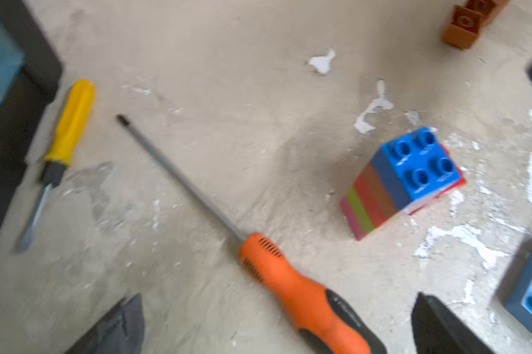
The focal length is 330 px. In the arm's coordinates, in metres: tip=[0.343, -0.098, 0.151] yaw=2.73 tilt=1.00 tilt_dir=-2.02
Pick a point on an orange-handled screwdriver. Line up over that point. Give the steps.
Orange-handled screwdriver: at (314, 319)
Going straight down, the gripper lands at: (271, 326)
Gap right in the picture ~ 0.025 m
Gap up in the picture ~ 0.003 m
Picture right, in the arm's axes = (cos(yaw), sin(yaw)) = (cos(2.73), sin(2.73)) = (-0.916, 0.400)
Picture up, in the arm's axes = (-sin(yaw), cos(yaw)) = (-0.400, -0.916)
Move = gap right * picture right + gap up * picture up = 0.025 * (-0.916, 0.400) + 0.003 * (-0.400, -0.916) = (-0.024, 0.007) m
Target = tip + move = (0.343, -0.098) + (-0.024, 0.007) = (0.319, -0.091) m
Distance to move = sqrt((-0.024)**2 + 0.007**2) = 0.025 m
Already lined up (within 0.02 m)? 0.025 >= 0.02, so no
